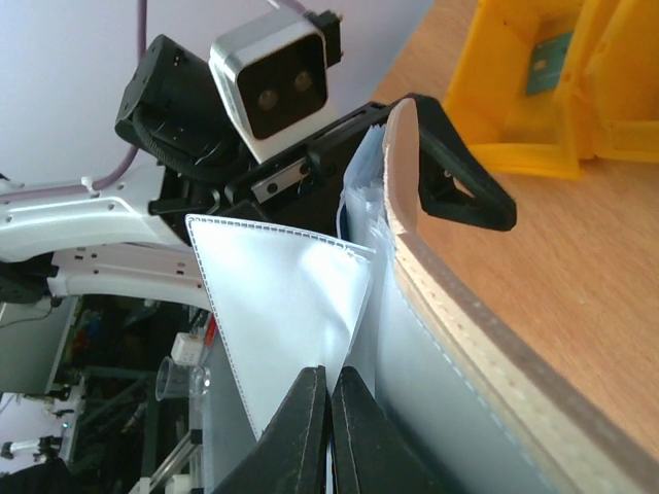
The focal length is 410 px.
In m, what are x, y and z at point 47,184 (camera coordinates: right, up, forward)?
(-0.244, 0.052, 0.351)

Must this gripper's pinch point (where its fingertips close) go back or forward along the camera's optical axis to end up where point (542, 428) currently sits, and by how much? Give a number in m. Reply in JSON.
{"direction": "back", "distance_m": 0.045}

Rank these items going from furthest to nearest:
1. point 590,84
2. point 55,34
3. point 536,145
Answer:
point 55,34 → point 536,145 → point 590,84

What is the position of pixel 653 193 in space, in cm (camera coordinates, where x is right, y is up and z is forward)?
(23.5, 3.6, 28.8)

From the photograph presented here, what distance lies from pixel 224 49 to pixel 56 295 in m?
0.39

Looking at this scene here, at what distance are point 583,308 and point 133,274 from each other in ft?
1.42

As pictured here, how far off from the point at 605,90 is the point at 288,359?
0.29 m

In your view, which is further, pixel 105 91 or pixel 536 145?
pixel 105 91

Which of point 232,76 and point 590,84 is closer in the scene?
point 232,76

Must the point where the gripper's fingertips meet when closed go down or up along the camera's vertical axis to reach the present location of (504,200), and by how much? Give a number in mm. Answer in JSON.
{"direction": "up", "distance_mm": 52}

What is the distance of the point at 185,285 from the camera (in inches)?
18.39

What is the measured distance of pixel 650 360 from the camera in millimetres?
265

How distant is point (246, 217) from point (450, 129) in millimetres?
106

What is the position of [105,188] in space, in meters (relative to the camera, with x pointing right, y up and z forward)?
(-0.184, 0.046, 0.334)

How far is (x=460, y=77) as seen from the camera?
371mm

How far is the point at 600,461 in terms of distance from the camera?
44mm

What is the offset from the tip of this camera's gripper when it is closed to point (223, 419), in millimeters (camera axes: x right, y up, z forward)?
(-200, -306, 685)

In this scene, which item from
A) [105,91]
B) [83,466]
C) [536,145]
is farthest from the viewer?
[83,466]

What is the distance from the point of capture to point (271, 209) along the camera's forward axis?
0.718ft

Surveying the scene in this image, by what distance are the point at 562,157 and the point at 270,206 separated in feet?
0.76

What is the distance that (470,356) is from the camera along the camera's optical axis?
0.06m

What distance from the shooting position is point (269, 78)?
167 mm

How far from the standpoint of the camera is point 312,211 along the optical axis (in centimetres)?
22.3

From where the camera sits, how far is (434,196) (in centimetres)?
22.1

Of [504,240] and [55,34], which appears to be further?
[55,34]

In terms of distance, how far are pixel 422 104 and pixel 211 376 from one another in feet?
2.73

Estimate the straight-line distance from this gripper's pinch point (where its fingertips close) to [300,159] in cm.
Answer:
14.1
